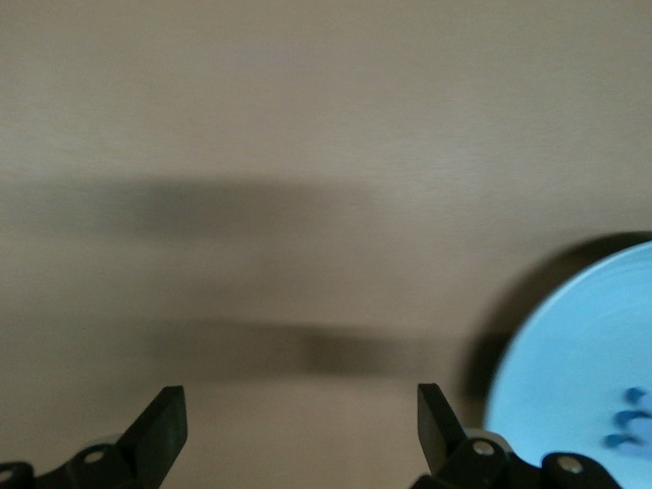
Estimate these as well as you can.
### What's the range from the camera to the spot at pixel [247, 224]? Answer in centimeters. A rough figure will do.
21 cm

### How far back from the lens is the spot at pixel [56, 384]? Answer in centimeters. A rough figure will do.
22 cm

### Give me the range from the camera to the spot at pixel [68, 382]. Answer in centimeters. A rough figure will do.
22 cm

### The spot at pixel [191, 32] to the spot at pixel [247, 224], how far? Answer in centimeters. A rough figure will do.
10 cm

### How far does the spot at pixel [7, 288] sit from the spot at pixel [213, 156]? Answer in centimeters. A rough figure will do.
13 cm

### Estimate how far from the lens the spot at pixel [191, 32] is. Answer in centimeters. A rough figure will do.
19 cm

